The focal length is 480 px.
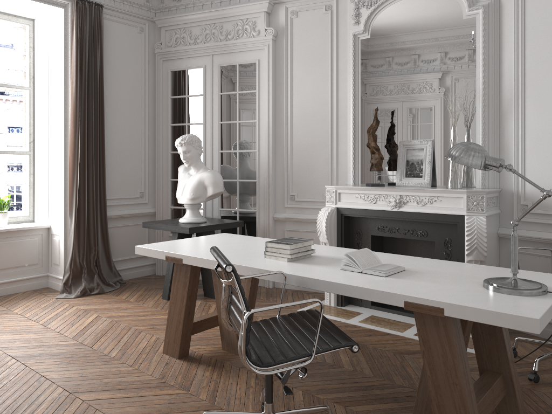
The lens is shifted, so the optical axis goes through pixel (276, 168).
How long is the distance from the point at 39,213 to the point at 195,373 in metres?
3.29

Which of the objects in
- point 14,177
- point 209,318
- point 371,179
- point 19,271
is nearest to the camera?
point 209,318

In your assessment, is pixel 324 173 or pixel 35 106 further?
pixel 35 106

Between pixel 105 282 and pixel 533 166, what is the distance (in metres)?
4.30

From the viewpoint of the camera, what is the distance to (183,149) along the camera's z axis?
4.84 m

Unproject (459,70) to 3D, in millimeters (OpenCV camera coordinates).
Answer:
(1604, -852, 4164)

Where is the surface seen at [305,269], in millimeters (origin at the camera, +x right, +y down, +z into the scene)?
(163, 562, 2641)

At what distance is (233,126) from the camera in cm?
543

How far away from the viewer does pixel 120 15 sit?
5.56 meters

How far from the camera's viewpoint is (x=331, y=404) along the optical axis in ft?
8.67

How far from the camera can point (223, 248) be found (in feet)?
10.9

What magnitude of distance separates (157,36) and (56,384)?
4.24 m

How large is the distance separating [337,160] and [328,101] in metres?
0.63

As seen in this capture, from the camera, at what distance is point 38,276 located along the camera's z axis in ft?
17.0

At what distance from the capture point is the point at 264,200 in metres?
5.27

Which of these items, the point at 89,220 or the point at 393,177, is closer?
the point at 393,177

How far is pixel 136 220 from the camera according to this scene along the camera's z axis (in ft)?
18.8

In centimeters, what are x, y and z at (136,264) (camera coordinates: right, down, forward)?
(-168, 116, 574)

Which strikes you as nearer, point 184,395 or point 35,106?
point 184,395

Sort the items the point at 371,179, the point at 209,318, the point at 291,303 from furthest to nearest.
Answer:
the point at 371,179 → the point at 209,318 → the point at 291,303

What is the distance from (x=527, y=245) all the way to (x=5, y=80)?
7829mm

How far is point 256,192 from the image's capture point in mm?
5298

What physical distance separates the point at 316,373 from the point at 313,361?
0.19 metres
